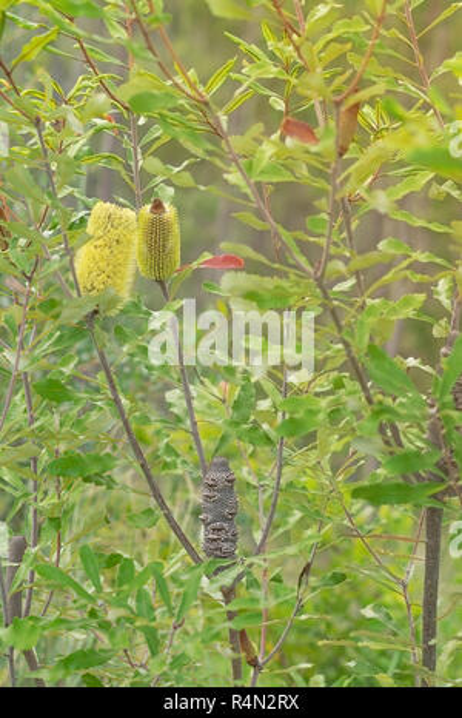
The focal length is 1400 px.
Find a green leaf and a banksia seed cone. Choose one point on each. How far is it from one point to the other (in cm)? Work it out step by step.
Green leaf: at (396, 493), depth ≈ 133.1 cm
Banksia seed cone: at (108, 251), depth ≈ 148.1 cm
Gap in the image plane ≈ 37.4 cm
Depth gap = 148.1 - 133.1 = 15.0 cm
Total distance = sqrt(gap in the image plane^2 + depth gap^2) = sqrt(37.4^2 + 15.0^2) = 40.3 cm
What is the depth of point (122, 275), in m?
1.492
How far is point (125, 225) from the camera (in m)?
1.488
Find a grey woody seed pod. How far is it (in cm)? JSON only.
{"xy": [219, 510], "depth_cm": 151.8}
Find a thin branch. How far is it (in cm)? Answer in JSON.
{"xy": [139, 450], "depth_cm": 152.3}
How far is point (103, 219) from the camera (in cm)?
147.5
